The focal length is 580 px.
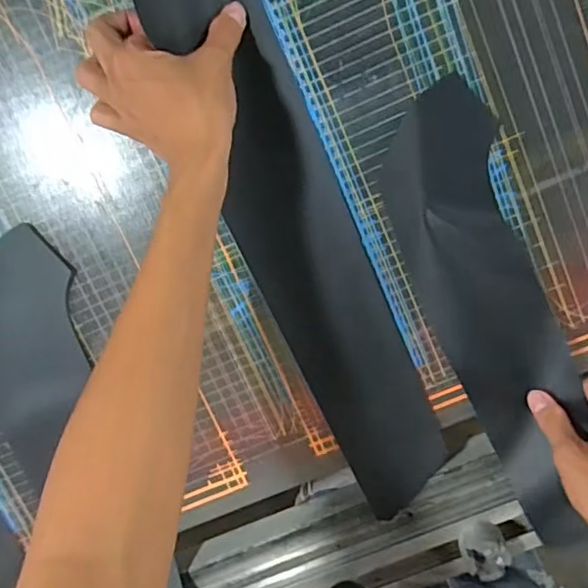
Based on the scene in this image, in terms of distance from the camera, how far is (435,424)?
19.46 inches

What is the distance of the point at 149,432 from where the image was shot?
0.311 m

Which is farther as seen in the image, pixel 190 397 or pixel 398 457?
pixel 398 457

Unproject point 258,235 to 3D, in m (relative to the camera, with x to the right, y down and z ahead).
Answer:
(-0.028, -0.048, 0.469)

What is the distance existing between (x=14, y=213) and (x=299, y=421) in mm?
294

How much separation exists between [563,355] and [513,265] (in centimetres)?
8.2

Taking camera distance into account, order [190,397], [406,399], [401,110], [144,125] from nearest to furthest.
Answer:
[190,397] < [144,125] < [401,110] < [406,399]

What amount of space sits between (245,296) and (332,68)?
193 mm

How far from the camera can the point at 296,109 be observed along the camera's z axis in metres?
0.452

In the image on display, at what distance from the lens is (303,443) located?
0.507m

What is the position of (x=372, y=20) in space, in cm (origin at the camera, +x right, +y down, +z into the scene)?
(6.1, -20.9, 44.2)

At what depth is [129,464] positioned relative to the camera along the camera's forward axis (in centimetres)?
30.2

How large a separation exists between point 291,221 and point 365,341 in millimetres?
117

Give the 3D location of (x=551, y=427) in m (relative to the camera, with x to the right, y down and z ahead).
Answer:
(0.202, 0.105, 0.443)

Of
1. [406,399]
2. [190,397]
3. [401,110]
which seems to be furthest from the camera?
[406,399]

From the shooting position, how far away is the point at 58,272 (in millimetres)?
487

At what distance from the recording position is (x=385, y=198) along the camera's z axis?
1.501 feet

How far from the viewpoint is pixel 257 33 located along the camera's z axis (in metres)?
0.446

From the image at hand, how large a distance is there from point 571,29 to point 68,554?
47.8 cm

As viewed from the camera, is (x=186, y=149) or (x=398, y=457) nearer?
(x=186, y=149)

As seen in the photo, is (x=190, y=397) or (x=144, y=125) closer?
(x=190, y=397)

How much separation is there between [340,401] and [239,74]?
27.6 centimetres

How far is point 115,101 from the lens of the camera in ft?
1.400
